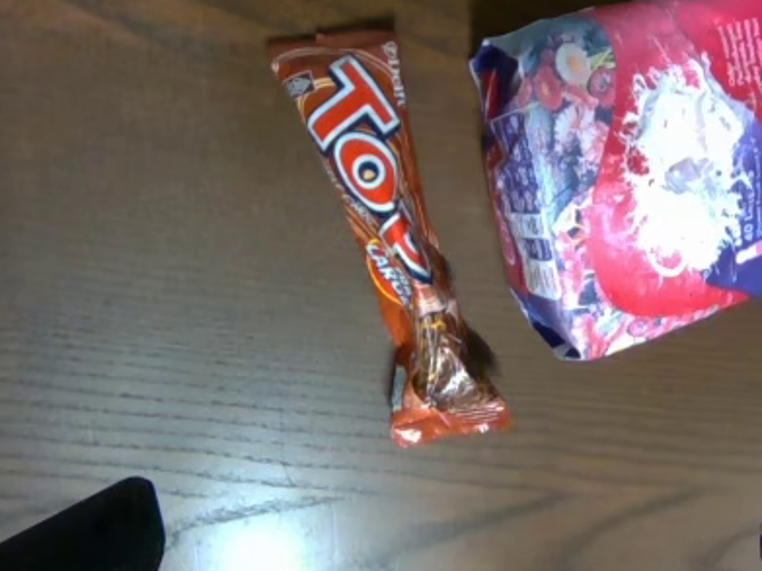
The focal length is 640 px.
From the tips of the fingers, how far is it to the orange packet at column 336, row 69? [inches] Answer in JSON. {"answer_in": 7.4}
